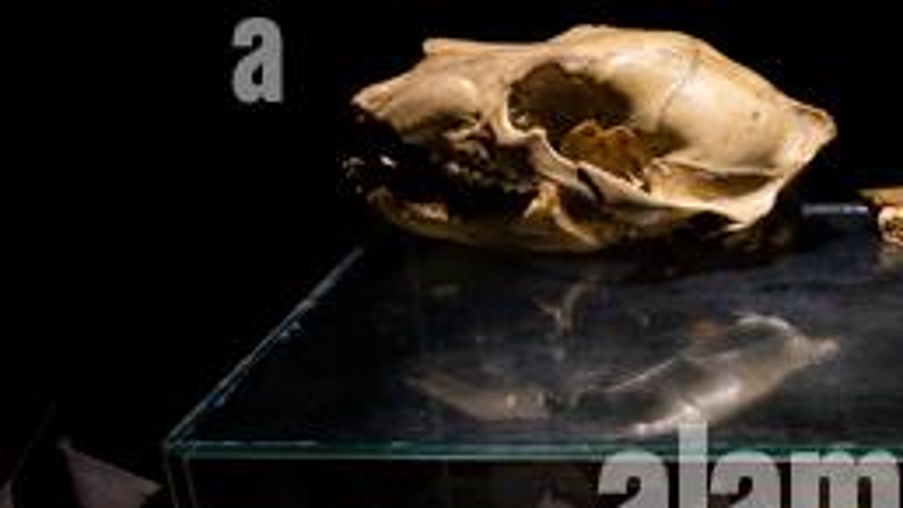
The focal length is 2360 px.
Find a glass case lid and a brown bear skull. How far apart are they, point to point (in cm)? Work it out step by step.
Glass case lid: at (799, 355), depth ~ 130.9 cm
Brown bear skull: at (579, 141), depth ~ 138.5 cm
Gap in the image plane ~ 18.4 cm
Depth gap = 138.5 - 130.9 = 7.6 cm
Total distance = sqrt(gap in the image plane**2 + depth gap**2) = sqrt(18.4**2 + 7.6**2) = 19.9 cm
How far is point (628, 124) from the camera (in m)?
1.372
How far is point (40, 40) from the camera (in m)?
1.438
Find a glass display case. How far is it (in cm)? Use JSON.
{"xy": [789, 366], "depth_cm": 129.6}
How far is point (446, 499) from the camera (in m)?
1.494
